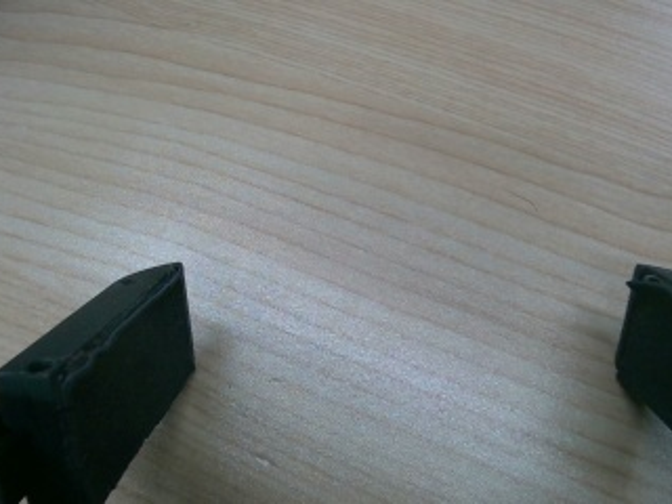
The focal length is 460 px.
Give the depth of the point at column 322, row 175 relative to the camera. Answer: The camera is 120 millimetres from the point at column 322, row 175.
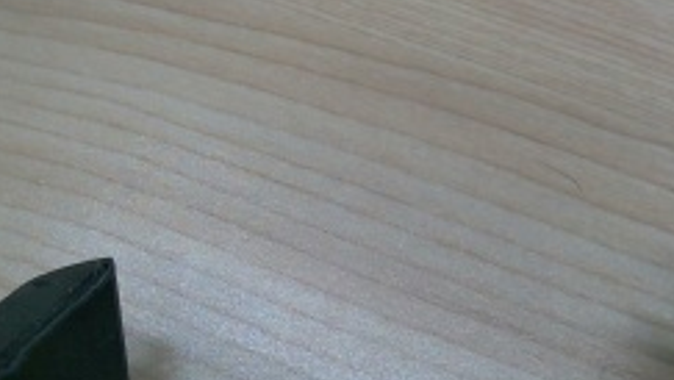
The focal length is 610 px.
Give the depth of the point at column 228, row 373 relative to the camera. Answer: The camera is 97 millimetres from the point at column 228, row 373.
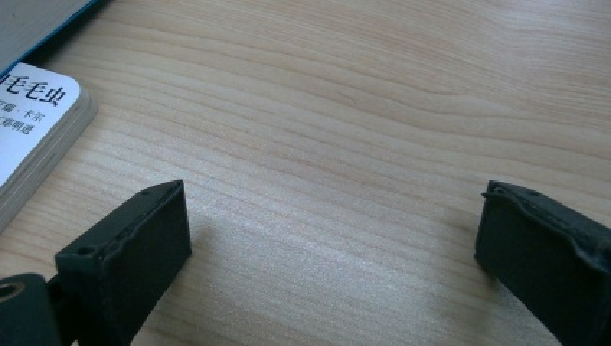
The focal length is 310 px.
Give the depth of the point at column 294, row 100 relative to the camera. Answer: The camera is 124 millimetres from the point at column 294, row 100.
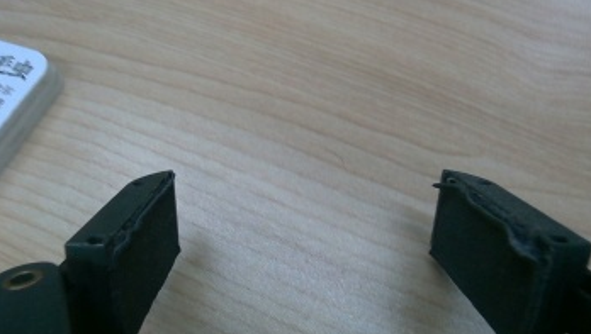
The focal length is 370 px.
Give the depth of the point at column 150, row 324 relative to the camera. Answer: The camera is 98 millimetres from the point at column 150, row 324.
